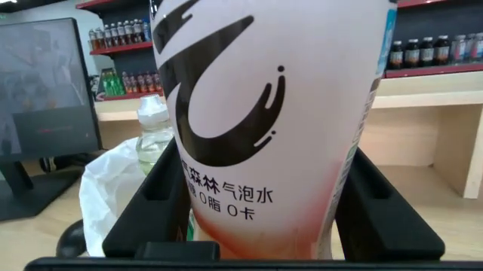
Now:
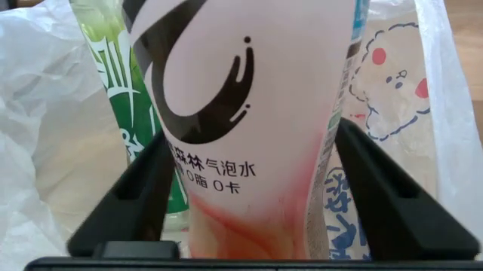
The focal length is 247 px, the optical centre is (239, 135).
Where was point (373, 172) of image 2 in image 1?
on the gripper
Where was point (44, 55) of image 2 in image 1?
[129, 172]
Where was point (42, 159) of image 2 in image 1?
hidden
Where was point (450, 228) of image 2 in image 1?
on the gripper
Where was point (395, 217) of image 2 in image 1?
on the gripper
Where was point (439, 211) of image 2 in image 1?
on the gripper
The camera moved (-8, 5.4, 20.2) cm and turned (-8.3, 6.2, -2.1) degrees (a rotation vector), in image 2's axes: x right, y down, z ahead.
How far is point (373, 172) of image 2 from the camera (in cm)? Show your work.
Match in image 1: it moves with the camera, so can't triangulate
Depth by eye: about 8.7 cm
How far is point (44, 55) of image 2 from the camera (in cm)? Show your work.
Match in image 1: (129, 172)
Lens distortion: small
Corrected for the turn = (129, 172) rotated by (8.3, -6.2, 2.1) degrees = (96, 132)
Disparity in y = 132 - 55 = 77 px
Pixels from centre = 132 - 135 = -3 px
Depth = (focal length * move down - pixels from centre * move ahead) / disparity = (247 * 5.4 - (-3) * 20.2) / 77 = (1333.8 - (-60.6)) / 77 = 1394.4 / 77 = 18.1 cm
